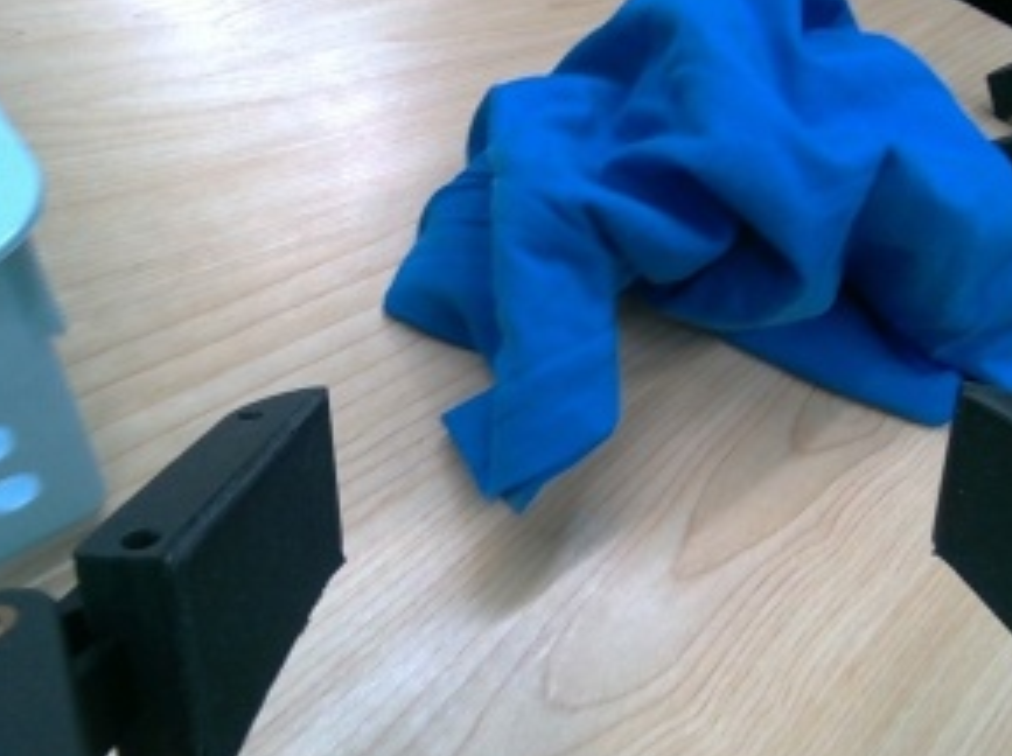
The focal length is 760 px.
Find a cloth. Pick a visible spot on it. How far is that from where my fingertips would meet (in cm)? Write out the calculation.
Where the fingertips would meet: pixel (622, 432), depth ≈ 11.4 cm
Cloth: pixel (726, 208), depth ≈ 16.2 cm
Ahead = object depth - fingertip depth = 16.2 - 11.4 = 4.8 cm
Right of the fingertips ≈ 2.6 cm
Down from the fingertips ≈ -4.4 cm
Total distance = √(ahead² + right² + down²) = √(4.8² + 2.6² + (-4.4)²) = 7.0 cm
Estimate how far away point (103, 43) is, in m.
0.27
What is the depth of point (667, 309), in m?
0.20
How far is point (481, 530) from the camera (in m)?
0.18
